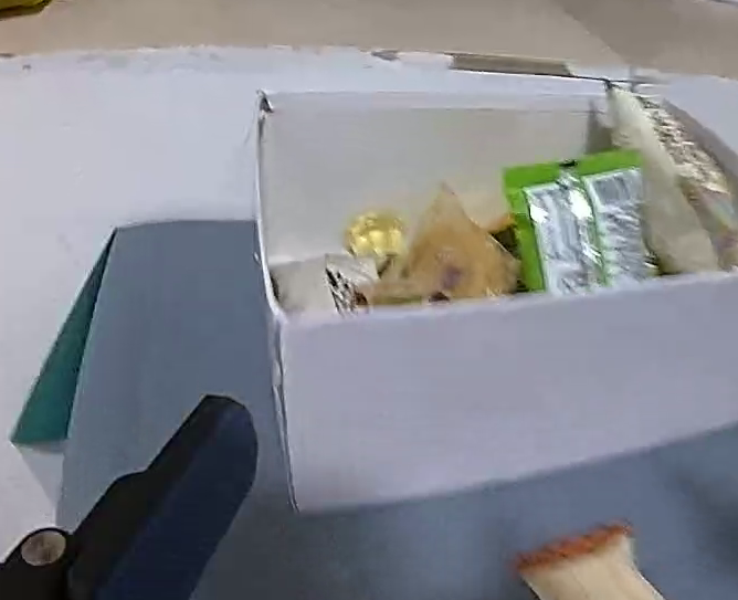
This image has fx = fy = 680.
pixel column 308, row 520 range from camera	30.8 cm
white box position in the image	column 554, row 379
